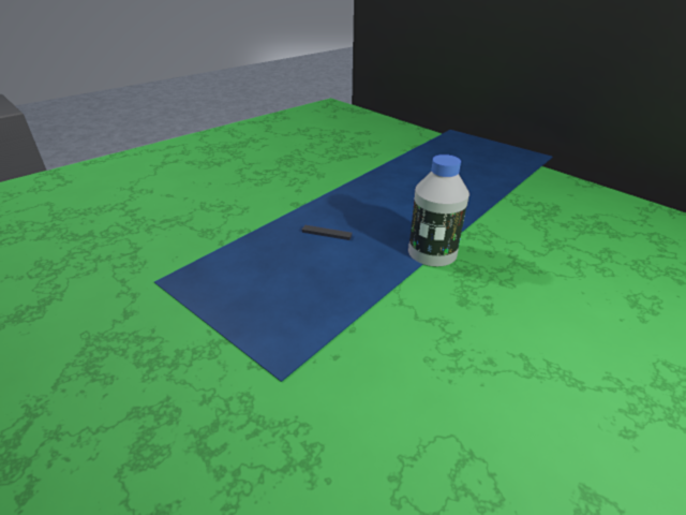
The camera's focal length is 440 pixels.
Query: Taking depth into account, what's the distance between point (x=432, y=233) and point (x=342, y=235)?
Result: 4.9 inches.
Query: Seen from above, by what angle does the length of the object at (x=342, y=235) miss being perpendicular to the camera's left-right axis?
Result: 74 deg.
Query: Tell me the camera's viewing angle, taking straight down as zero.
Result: 54 deg.
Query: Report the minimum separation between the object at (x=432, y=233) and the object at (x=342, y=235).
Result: 3.0 inches.
